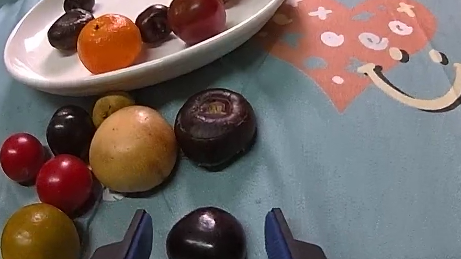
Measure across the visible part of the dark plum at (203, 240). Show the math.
Real size ≈ 3.2 cm
Opposite edges: (171, 228), (246, 256)
Size in the image = √((246 - 171)² + (256 - 228)²) = 80 px
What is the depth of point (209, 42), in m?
0.172
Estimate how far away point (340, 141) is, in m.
0.152
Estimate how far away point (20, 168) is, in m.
0.168
